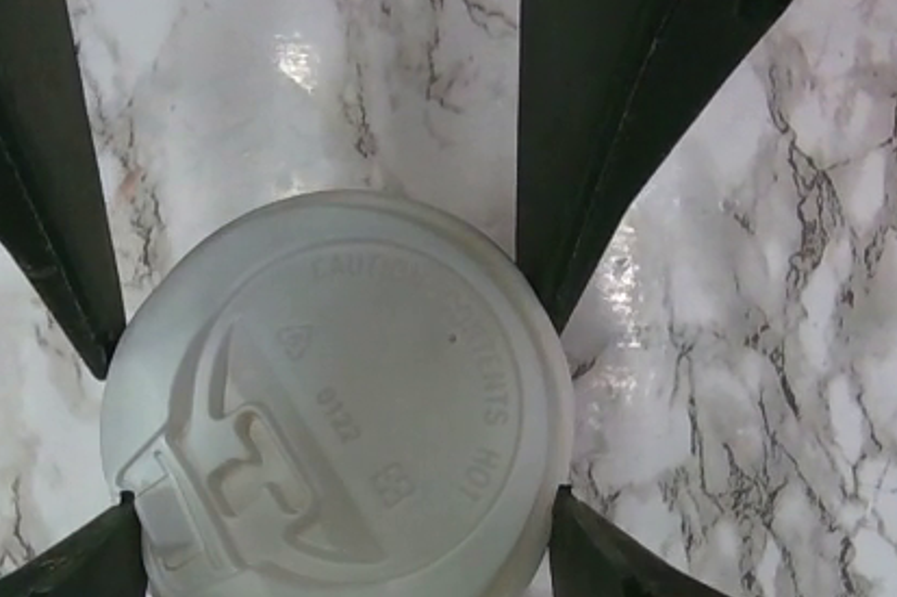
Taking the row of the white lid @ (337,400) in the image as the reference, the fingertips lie below it.
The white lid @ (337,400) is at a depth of 142 millimeters.
